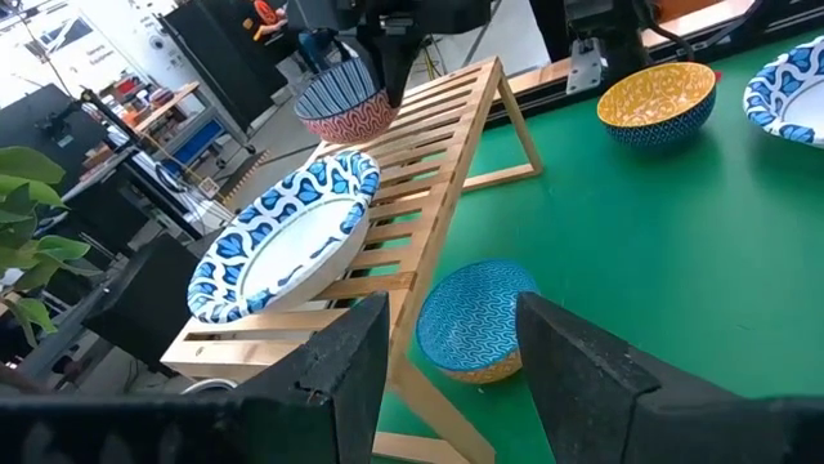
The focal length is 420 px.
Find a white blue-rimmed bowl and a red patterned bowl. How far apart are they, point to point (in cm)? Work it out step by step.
White blue-rimmed bowl: at (287, 246), depth ≈ 38.2 cm
Red patterned bowl: at (341, 115), depth ≈ 38.8 cm
Offset across the image ≈ 13.1 cm
Depth offset = 38.8 − 38.2 = 0.6 cm
Total distance = √(offset across the image² + depth offset²) = √(13.1² + 0.6²) = 13.1 cm
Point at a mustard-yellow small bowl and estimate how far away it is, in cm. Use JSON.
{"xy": [657, 105], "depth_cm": 54.1}
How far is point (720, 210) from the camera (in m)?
0.400
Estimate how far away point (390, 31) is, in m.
0.350
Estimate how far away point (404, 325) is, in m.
0.265
